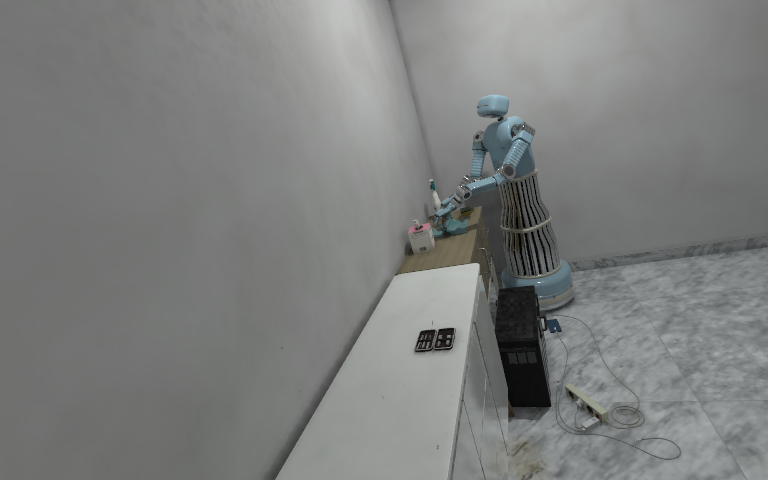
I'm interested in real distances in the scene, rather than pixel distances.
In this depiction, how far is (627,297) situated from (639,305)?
0.386 feet

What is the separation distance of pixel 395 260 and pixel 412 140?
1.09 metres

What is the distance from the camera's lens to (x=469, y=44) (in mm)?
2682

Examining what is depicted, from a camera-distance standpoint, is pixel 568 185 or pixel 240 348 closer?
pixel 240 348

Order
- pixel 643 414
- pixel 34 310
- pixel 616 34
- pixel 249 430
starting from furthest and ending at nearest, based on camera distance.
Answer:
pixel 616 34 > pixel 643 414 > pixel 249 430 > pixel 34 310

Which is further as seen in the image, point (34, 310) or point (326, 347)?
point (326, 347)

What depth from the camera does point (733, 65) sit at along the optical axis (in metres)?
2.33

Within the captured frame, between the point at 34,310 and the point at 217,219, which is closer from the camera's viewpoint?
the point at 34,310

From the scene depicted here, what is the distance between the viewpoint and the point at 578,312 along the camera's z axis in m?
2.52

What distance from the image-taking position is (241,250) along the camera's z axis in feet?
3.10

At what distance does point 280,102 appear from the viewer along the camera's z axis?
1.22m

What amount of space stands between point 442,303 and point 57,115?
1185 millimetres

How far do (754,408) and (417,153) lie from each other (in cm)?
217.2

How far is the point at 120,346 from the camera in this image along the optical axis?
2.109 feet

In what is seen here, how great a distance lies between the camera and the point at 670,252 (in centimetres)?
278.2

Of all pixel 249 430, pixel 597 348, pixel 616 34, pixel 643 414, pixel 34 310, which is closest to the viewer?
pixel 34 310

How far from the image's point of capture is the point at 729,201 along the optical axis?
257.8cm

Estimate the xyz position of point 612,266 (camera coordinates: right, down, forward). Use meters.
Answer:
(1.736, 0.201, 2.931)

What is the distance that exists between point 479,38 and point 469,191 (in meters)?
1.27

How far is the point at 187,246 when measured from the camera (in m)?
0.80

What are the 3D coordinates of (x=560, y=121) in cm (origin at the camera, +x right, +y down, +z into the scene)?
(123.2, -82.7, 269.2)

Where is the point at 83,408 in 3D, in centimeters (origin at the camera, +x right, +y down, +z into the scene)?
(-45.0, 25.3, 57.8)

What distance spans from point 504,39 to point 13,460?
297.4cm
